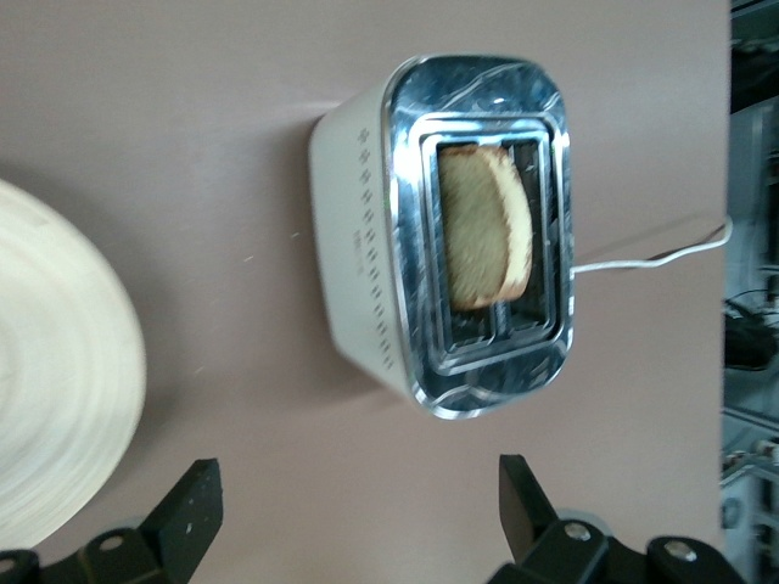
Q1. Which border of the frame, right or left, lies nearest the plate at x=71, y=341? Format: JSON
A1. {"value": "left"}

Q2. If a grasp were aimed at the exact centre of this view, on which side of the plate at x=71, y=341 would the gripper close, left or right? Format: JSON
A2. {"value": "right"}

